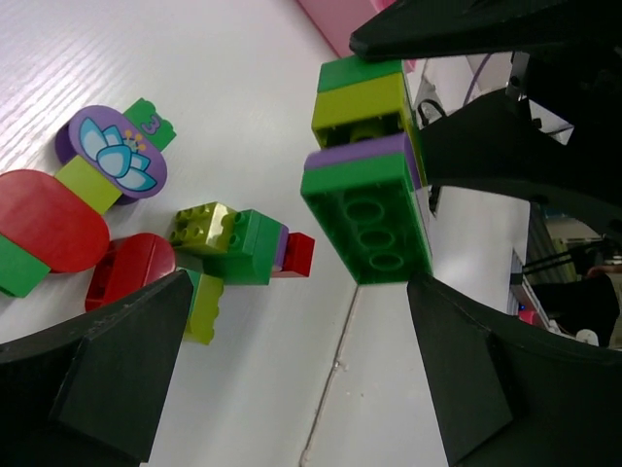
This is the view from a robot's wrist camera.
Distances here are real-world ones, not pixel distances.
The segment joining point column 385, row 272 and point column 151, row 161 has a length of 7.0 inches.
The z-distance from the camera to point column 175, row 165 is 11.5 inches.
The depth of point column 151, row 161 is 9.7 inches.
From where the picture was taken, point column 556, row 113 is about 7.3 inches away.
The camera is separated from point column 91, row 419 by 3.4 inches.
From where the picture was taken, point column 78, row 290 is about 9.3 inches away.
